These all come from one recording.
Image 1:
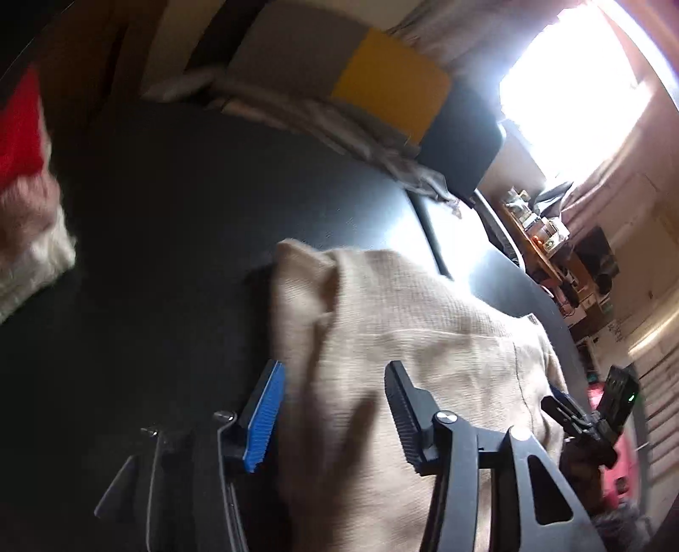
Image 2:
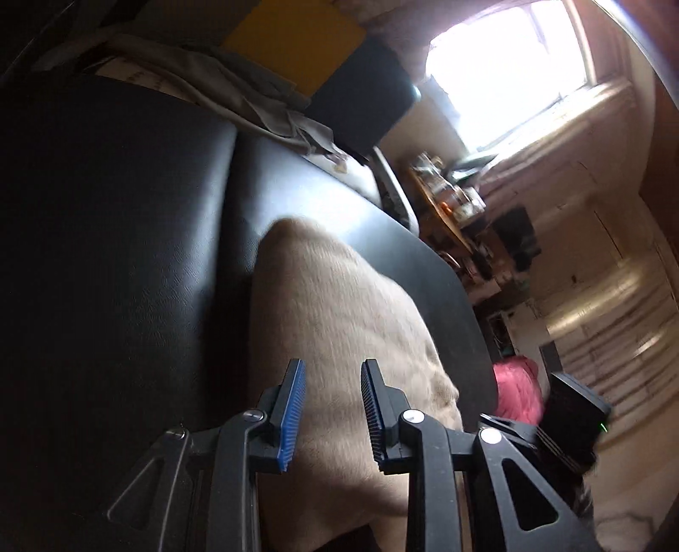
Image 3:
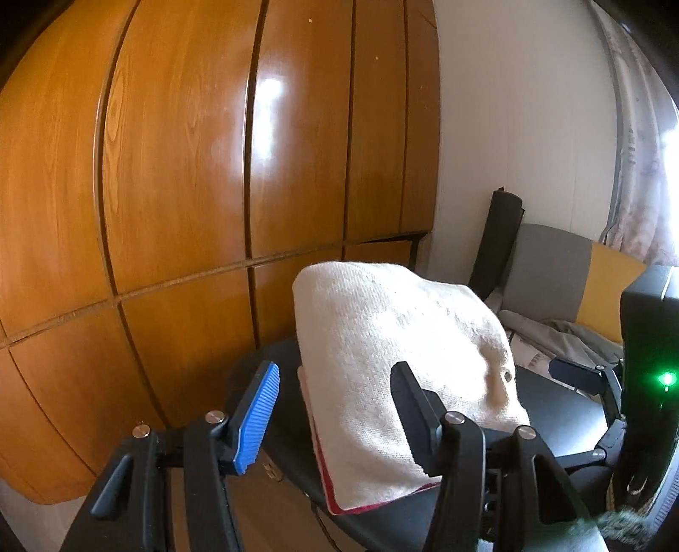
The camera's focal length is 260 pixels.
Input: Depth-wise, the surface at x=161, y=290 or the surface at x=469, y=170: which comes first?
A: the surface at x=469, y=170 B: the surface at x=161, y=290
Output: B
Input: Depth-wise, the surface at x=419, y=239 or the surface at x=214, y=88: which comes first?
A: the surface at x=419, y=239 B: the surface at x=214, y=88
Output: B
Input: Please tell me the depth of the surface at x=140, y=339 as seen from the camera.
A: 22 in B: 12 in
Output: A
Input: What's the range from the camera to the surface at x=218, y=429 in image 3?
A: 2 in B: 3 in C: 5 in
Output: B
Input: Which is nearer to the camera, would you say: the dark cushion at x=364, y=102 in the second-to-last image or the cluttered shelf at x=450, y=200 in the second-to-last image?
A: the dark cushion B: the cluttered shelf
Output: A
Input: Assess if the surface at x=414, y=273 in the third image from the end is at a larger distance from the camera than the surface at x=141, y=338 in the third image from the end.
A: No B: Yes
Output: B
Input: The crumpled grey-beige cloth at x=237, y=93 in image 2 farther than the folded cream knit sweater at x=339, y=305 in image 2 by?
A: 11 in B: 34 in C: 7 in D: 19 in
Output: A
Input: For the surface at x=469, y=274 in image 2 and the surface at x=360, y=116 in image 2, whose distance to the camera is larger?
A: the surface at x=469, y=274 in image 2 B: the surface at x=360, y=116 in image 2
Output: A
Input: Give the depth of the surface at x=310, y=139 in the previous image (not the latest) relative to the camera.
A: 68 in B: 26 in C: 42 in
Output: B
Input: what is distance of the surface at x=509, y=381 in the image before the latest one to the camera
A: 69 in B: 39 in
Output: B
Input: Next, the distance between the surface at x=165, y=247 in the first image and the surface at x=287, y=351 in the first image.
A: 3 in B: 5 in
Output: B
